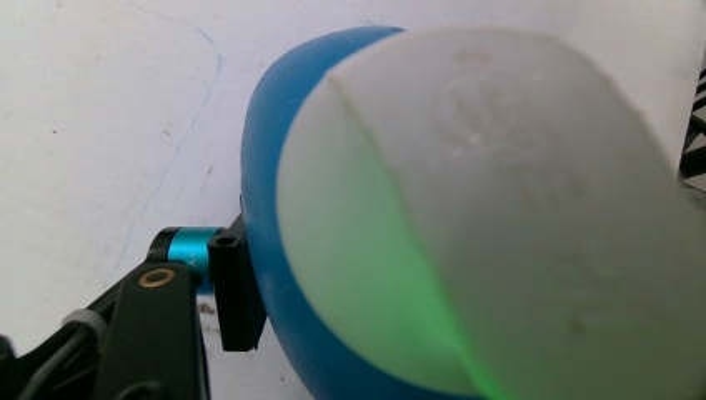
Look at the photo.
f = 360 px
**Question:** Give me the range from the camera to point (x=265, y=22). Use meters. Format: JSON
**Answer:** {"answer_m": 0.248}

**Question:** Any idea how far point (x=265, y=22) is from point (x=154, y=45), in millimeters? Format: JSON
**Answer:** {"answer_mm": 77}

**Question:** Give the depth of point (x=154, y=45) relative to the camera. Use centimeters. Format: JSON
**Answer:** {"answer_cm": 24.3}

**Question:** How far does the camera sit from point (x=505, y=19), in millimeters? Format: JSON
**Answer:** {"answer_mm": 253}

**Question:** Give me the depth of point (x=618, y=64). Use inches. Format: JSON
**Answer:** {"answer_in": 9.7}

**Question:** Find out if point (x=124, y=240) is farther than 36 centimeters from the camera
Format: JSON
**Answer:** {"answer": false}

